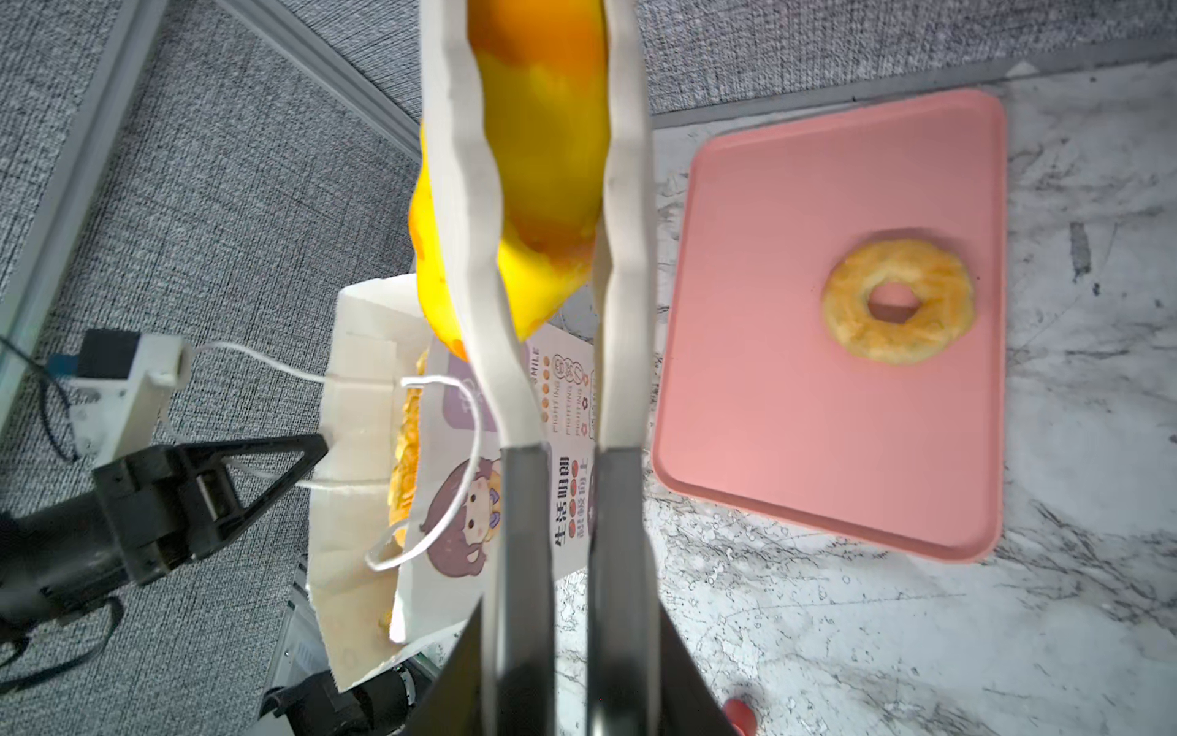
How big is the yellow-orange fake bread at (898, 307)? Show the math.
True size ~ 10.2 cm
Opposite edges: (898, 240), (898, 364)
Size in pixels = 364 - 240 = 124 px
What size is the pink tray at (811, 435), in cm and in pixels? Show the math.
True size ~ 38.1 cm
Opposite edges: (825, 529), (837, 114)
Size in pixels = sqrt((837 - 825)**2 + (529 - 114)**2) = 415 px
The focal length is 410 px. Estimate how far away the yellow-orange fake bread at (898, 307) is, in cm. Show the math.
Depth = focal length * true size / size in pixels = 410 * 10.2 / 124 = 33.7 cm
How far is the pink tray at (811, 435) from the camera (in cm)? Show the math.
Depth = focal length * true size / size in pixels = 410 * 38.1 / 415 = 37.6 cm
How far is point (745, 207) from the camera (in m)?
0.454
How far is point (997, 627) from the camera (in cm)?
29.7
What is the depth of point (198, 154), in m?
0.554
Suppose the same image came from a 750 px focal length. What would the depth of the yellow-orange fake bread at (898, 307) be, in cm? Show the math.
Depth = focal length * true size / size in pixels = 750 * 10.2 / 124 = 61.7 cm
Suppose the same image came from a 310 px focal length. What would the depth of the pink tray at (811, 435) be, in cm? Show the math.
Depth = focal length * true size / size in pixels = 310 * 38.1 / 415 = 28.5 cm
